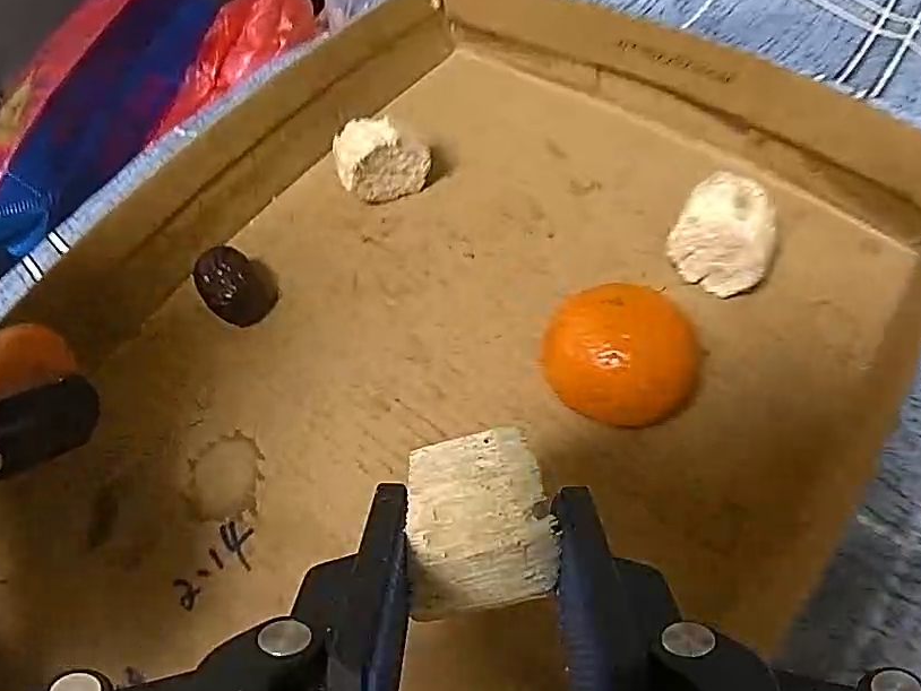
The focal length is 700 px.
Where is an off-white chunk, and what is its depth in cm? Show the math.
Position in the image: (480, 521)
Edge pixels: (405, 532), (552, 509)
Span in the image = sqrt((552 - 405)^2 + (532 - 509)^2) = 149 px
True span ≈ 2.3 cm
Depth = focal length * true span / span in the image = 700 * 2.3 / 149 = 10.8 cm
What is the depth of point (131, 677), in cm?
14.7
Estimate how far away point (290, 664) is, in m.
0.07
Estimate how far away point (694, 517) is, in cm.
15.4
